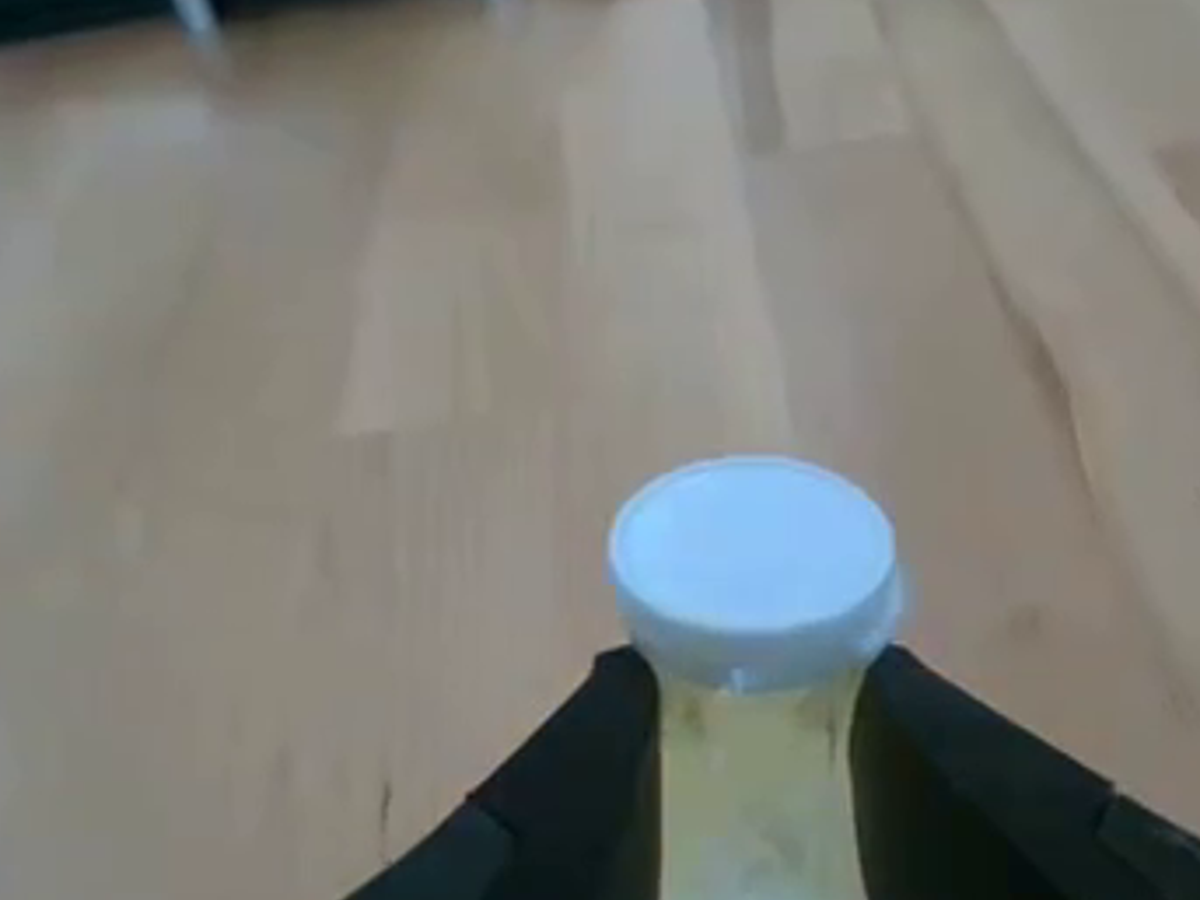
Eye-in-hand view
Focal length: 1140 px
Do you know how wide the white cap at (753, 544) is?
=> 2.6 cm
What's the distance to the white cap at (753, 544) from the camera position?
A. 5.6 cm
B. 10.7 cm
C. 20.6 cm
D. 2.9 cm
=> B.
